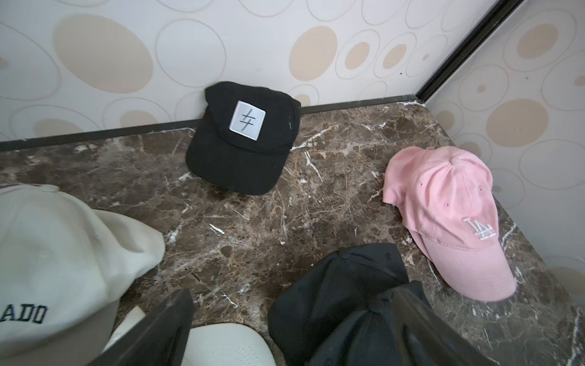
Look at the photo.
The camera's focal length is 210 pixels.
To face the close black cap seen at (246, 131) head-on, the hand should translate 2.9 inches left and 0.1 inches up.
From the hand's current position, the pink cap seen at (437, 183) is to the right.
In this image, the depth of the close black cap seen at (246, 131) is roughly 13.8 inches.
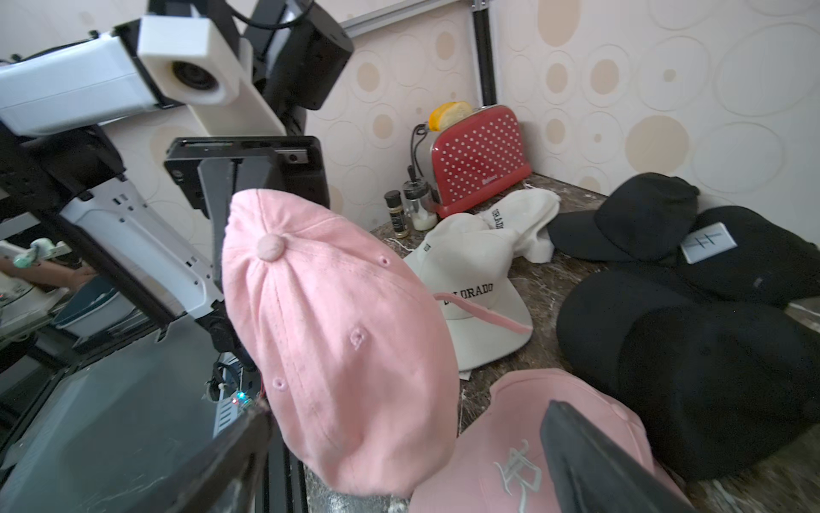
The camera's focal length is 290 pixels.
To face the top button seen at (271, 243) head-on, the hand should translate 2.9 inches left and 1.0 inches up.
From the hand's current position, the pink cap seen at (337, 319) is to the left.
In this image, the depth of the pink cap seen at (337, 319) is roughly 5.7 inches.
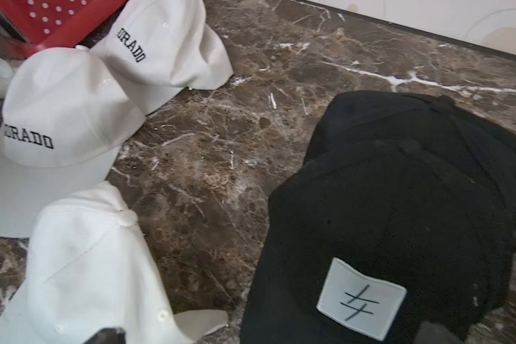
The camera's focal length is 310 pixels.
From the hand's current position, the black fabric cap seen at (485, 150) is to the right.
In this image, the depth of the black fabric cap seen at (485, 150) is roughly 9.1 inches.
